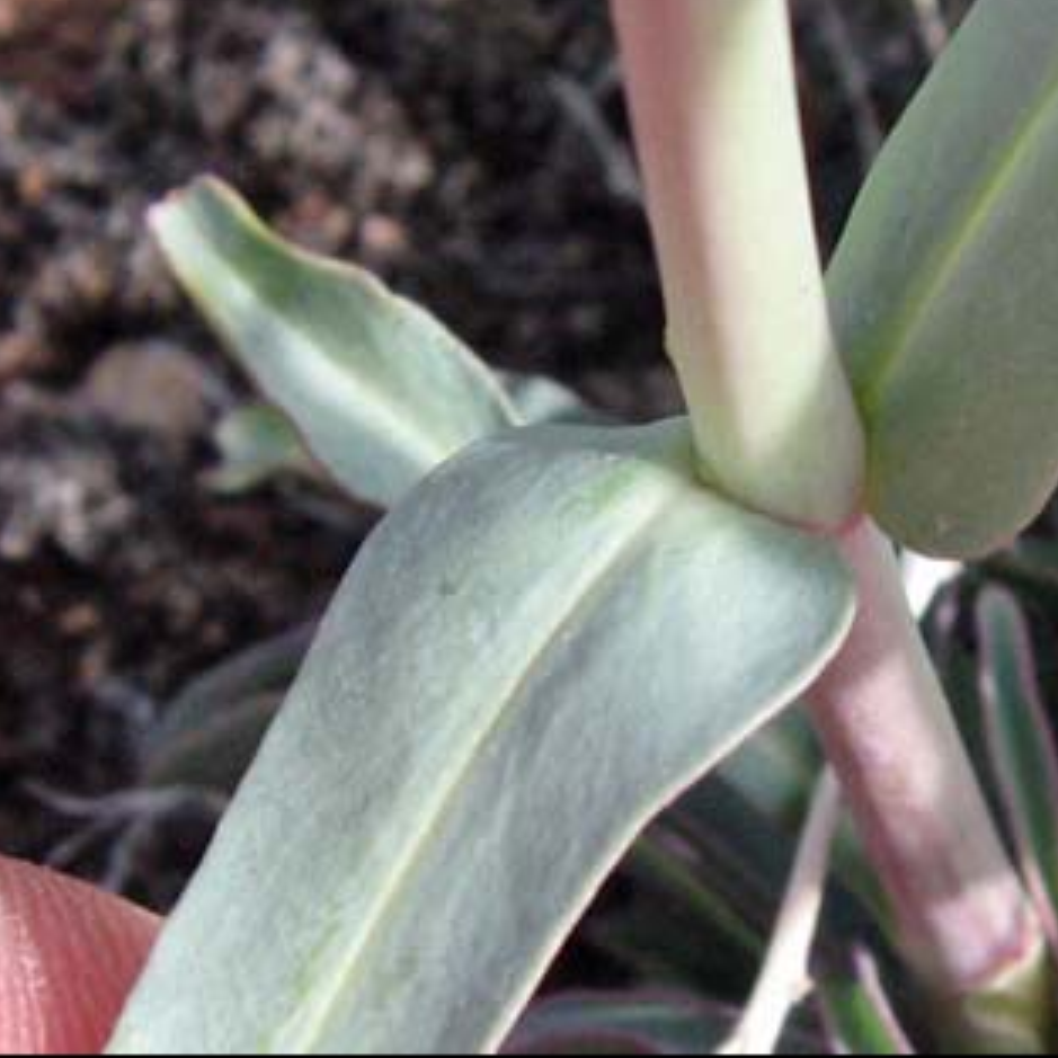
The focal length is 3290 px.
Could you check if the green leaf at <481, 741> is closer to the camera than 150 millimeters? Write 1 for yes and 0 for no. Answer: 1
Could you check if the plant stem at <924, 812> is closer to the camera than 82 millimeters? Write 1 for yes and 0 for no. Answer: 0
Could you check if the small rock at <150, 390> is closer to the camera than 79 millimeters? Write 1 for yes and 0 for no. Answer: 0
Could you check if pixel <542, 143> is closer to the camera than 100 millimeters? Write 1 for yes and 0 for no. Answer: 0
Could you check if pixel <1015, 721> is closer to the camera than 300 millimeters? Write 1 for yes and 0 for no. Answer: 1
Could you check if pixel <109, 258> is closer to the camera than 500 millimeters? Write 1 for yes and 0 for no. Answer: 1
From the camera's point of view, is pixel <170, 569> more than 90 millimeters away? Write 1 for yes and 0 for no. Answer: 1
